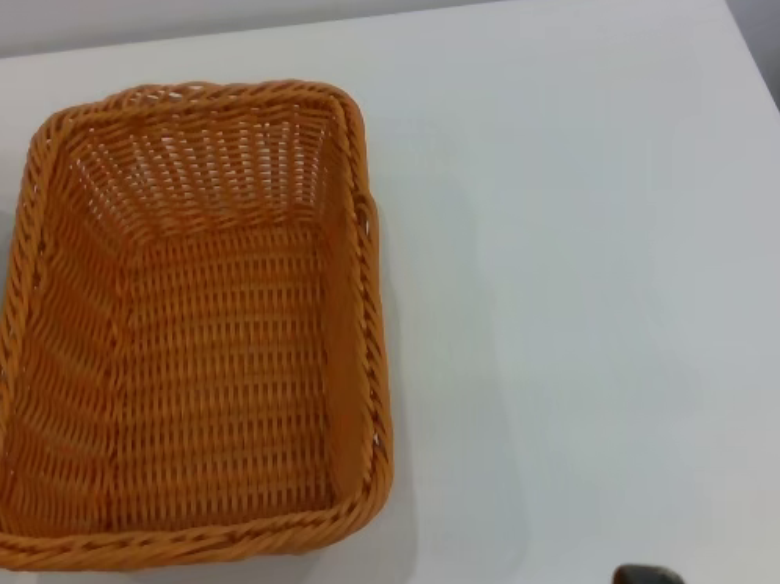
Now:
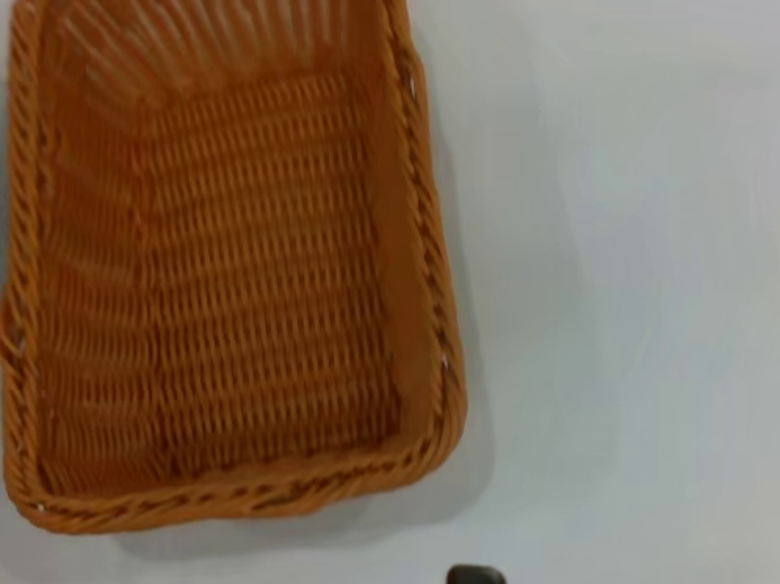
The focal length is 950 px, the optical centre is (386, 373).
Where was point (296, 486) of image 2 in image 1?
[231, 536]
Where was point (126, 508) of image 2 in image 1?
[69, 547]
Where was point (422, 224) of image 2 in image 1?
[366, 329]
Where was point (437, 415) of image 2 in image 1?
[366, 482]
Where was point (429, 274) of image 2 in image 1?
[369, 368]
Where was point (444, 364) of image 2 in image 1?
[375, 441]
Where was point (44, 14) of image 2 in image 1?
[59, 149]
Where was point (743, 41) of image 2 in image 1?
[647, 229]
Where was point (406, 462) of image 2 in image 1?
[334, 519]
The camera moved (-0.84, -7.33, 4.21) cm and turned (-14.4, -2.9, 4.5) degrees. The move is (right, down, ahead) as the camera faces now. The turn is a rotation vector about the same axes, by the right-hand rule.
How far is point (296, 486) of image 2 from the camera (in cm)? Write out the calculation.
Same point in image 1: (231, 536)
Lens distortion: small
Corrected for the turn = (231, 536) rotated by (14.4, 2.9, -4.5) degrees = (285, 305)
Shift in y = 305 - 486 = -181 px
Pixels from centre = 305 - 373 = -68 px
Depth = (focal length * move down - pixels from centre * move ahead) / shift = (950 * (-7.33) - (-68) * 4.21) / (-181) = (-6963.5 - (-286.28)) / (-181) = -6677.22 / (-181) = 36.9 cm
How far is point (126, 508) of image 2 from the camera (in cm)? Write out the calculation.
Same point in image 1: (69, 547)
Lens distortion: small
Corrected for the turn = (69, 547) rotated by (14.4, 2.9, -4.5) degrees = (131, 327)
Shift in y = 327 - 508 = -181 px
Pixels from centre = 327 - 373 = -46 px
Depth = (focal length * move down - pixels from centre * move ahead) / shift = (950 * (-7.33) - (-46) * 4.21) / (-181) = (-6963.5 - (-193.66)) / (-181) = -6769.84 / (-181) = 37.4 cm
